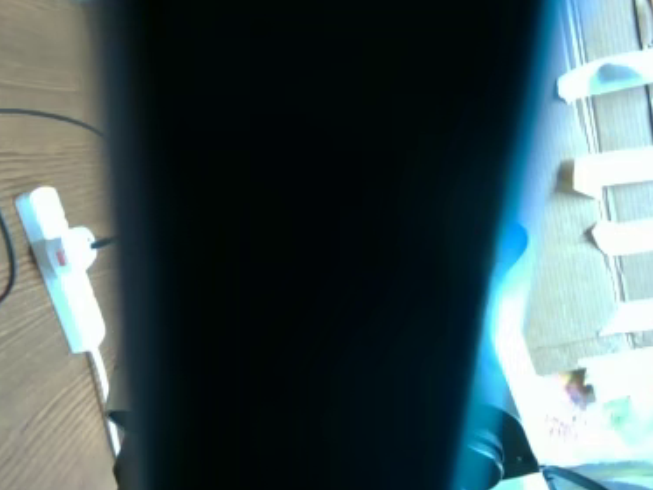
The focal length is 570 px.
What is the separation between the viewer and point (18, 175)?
0.632m

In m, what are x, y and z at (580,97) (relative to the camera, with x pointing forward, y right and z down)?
(0.948, 0.394, -0.233)

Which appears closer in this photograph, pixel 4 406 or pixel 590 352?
pixel 4 406

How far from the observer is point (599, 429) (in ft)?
3.497

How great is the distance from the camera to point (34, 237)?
0.628m

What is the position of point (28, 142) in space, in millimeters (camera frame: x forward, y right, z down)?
(668, -372, -128)

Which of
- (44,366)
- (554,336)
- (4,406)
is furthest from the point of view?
(554,336)

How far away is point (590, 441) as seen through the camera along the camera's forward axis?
3.515 feet

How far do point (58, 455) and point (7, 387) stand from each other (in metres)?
0.108

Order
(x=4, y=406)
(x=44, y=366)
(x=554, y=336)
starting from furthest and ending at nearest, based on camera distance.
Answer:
(x=554, y=336)
(x=44, y=366)
(x=4, y=406)

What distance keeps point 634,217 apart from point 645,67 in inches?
9.19

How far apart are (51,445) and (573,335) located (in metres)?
0.844

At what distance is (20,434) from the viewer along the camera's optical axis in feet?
1.774

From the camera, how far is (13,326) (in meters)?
0.567

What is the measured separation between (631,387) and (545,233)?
0.312m

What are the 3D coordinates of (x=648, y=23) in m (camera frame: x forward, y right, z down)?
(0.921, 0.481, -0.335)

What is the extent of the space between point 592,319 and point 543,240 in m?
0.161

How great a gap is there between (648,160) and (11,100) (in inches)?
37.03

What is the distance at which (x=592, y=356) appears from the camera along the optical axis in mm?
1037

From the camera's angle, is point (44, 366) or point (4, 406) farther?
point (44, 366)

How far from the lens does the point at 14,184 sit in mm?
624

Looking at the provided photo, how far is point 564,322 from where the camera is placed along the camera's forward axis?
1.027m
